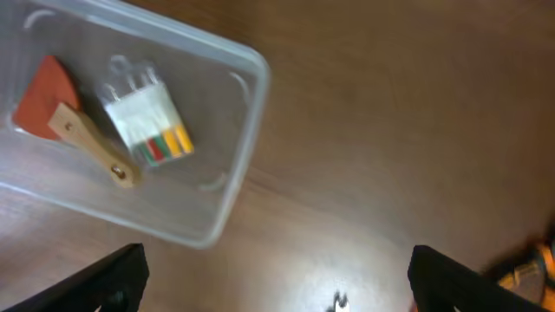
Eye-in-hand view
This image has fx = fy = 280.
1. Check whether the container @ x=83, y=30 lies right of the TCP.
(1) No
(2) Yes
(1) No
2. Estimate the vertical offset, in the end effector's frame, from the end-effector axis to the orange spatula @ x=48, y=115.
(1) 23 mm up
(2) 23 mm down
(2) 23 mm down
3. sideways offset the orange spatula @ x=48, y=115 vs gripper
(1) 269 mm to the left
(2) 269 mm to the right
(1) 269 mm to the left
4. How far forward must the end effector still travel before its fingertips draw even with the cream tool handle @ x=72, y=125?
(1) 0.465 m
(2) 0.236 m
(2) 0.236 m
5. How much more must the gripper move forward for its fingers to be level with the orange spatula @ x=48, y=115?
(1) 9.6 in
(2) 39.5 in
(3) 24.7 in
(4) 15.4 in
(1) 9.6 in
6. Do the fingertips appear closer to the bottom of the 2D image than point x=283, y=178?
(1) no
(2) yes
(2) yes
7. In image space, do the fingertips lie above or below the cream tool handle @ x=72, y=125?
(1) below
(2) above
(1) below
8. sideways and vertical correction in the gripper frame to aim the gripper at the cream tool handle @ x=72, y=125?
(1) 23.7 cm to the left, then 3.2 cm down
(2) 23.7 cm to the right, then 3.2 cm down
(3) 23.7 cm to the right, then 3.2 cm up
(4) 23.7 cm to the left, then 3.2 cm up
(1) 23.7 cm to the left, then 3.2 cm down
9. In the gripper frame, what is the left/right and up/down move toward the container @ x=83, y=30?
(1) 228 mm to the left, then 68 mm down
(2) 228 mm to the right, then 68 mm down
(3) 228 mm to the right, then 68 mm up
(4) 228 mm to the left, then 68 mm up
(4) 228 mm to the left, then 68 mm up
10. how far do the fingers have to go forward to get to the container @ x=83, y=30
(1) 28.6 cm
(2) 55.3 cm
(1) 28.6 cm
